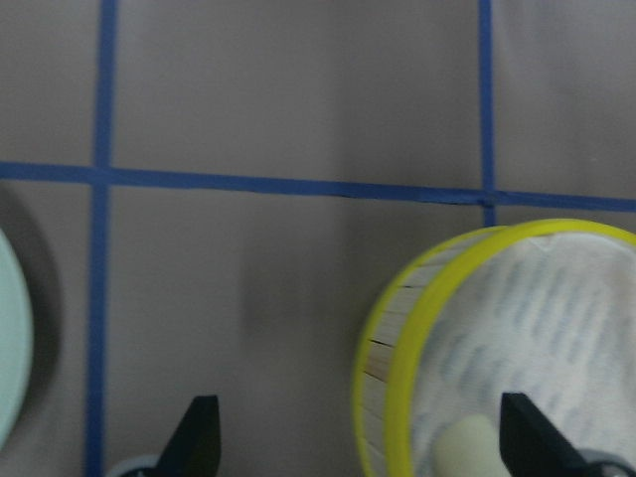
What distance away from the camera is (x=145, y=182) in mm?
278

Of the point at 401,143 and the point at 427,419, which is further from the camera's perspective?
the point at 401,143

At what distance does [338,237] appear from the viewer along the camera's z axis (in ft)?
0.949

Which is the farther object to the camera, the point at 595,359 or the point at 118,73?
the point at 118,73

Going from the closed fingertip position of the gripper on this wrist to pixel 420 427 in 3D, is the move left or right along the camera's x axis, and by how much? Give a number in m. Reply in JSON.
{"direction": "right", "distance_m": 0.041}

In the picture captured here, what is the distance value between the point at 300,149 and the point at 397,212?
0.074m

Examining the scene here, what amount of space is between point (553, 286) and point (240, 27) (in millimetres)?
251

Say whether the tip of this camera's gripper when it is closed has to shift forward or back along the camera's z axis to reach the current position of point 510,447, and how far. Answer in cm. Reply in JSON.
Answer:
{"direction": "back", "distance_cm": 2.3}

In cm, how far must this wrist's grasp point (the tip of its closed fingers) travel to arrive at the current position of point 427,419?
10.8

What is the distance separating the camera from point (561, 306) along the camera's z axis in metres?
0.262

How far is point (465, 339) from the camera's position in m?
0.259

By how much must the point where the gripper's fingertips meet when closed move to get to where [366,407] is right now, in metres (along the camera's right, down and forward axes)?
(0.012, 0.034, 0.090)

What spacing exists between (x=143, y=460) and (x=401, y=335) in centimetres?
15.9

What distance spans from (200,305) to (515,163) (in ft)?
0.738

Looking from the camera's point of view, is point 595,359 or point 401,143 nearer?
point 595,359

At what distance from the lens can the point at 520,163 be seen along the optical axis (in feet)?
1.020

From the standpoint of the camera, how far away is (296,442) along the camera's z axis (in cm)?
26.8

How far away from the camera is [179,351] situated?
265 mm

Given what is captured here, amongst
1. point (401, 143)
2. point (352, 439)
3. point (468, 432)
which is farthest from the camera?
point (401, 143)

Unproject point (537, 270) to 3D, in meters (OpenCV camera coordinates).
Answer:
(0.120, 0.019, 0.258)

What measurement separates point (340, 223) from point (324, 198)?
19mm

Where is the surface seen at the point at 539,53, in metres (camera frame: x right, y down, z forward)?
(0.153, -0.131, 0.325)

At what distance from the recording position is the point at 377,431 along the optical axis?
0.229 meters

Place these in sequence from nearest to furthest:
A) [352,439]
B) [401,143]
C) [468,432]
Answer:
[468,432] → [352,439] → [401,143]

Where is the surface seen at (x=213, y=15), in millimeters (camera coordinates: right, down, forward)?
(-71, -146, 300)

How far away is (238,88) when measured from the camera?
0.295 m

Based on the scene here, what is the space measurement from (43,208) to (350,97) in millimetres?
199
